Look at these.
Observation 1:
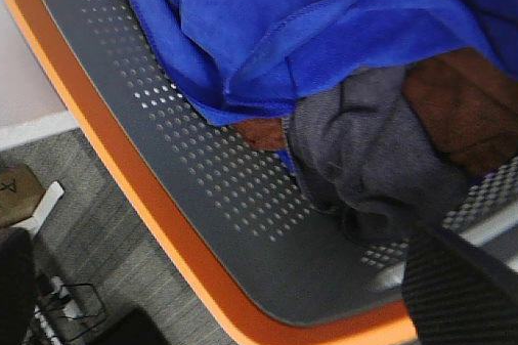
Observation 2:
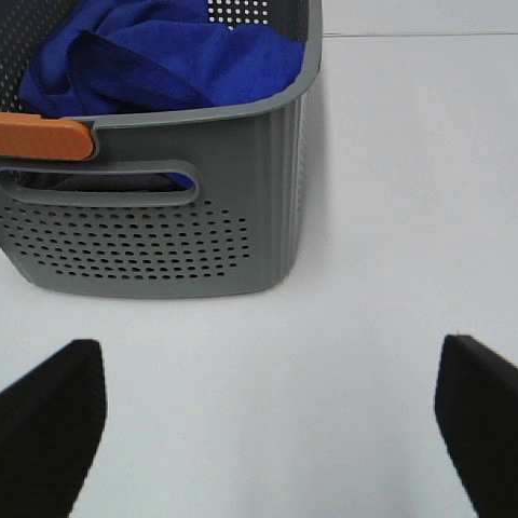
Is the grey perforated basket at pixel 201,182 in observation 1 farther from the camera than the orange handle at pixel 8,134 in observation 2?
yes
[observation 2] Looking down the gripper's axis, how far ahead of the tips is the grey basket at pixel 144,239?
about 23.7 cm
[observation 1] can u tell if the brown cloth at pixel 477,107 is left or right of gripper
right
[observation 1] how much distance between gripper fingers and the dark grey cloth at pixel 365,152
about 25.7 cm
